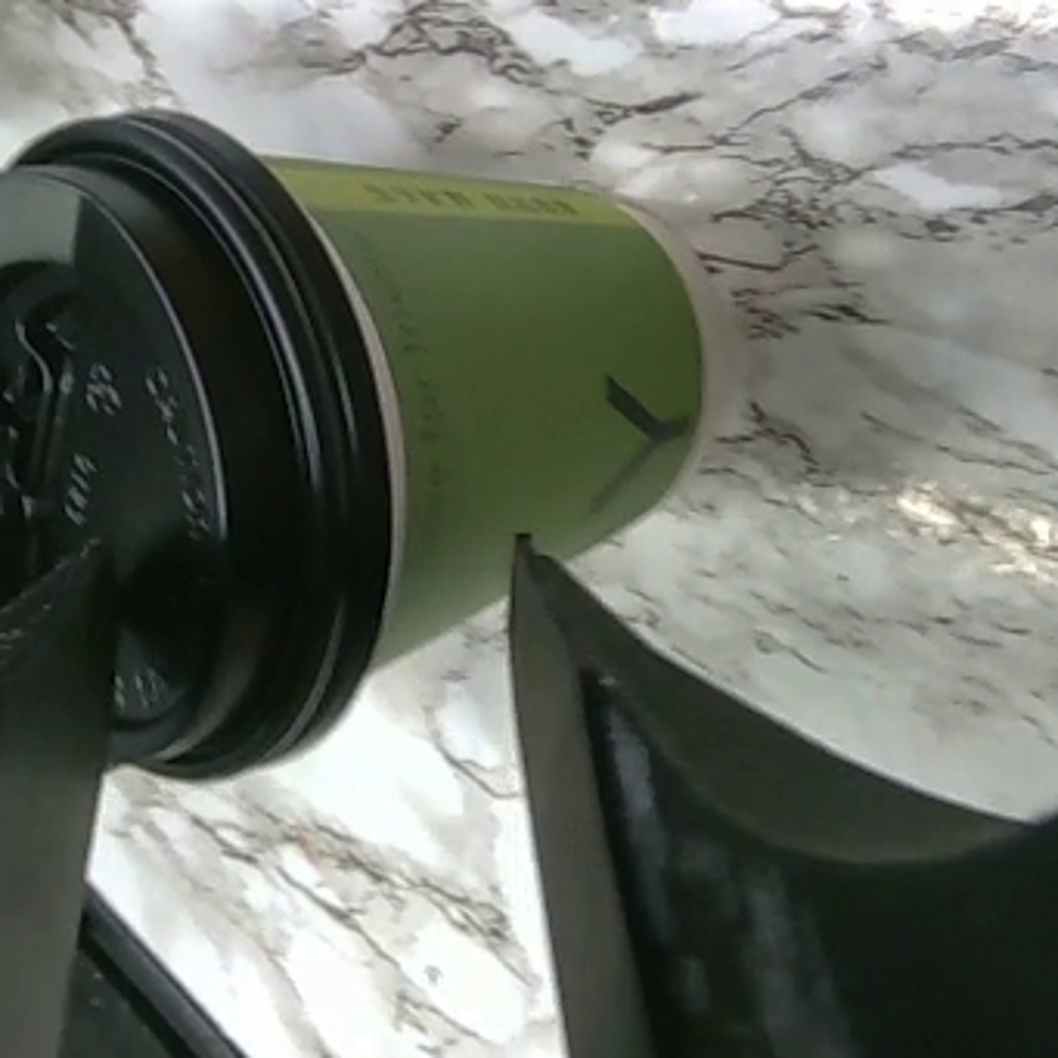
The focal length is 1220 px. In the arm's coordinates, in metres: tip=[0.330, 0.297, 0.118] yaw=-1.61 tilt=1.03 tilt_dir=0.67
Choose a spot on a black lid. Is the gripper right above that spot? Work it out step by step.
Black lid: pixel (156, 398)
Spot straight below the gripper: (312, 583)
Error right in the picture: about -0.005 m
Error up in the picture: about 0.024 m
Picture right, in the arm's axes = (cos(yaw), sin(yaw)) = (cos(-1.61), sin(-1.61)) = (-0.039, -0.999)
Picture up, in the arm's axes = (-sin(yaw), cos(yaw)) = (0.999, -0.039)
Move = error right * picture right + error up * picture up = -0.005 * (-0.039, -0.999) + 0.024 * (0.999, -0.039) = (0.024, 0.004) m
Target = tip + move = (0.330, 0.297) + (0.024, 0.004) = (0.354, 0.301) m
Distance to move = sqrt(0.024^2 + 0.004^2) = 0.024 m
Lined up (within 0.02 m)? 0.024 >= 0.02, so no
